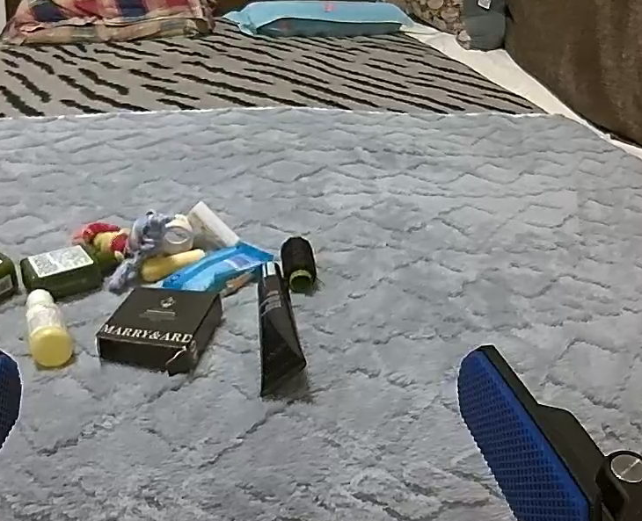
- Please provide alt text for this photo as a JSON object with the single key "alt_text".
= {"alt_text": "Assorted bottles, a black box, a black tube and a blue packet lie on a grey quilted blanket, with blue gripper pads at the lower edges."}
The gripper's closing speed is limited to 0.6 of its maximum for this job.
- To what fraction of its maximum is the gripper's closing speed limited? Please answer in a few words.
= 0.6 of its maximum
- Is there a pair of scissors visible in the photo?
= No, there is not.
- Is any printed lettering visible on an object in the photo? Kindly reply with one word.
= Yes
- The grey blanket at column 412, row 243: less than 40 inches from camera?
= Yes
- Can you estimate how far the small yellow bottle at column 48, row 331 is from the grey blanket at column 412, row 243, in inches? Roughly is fine.
= 13
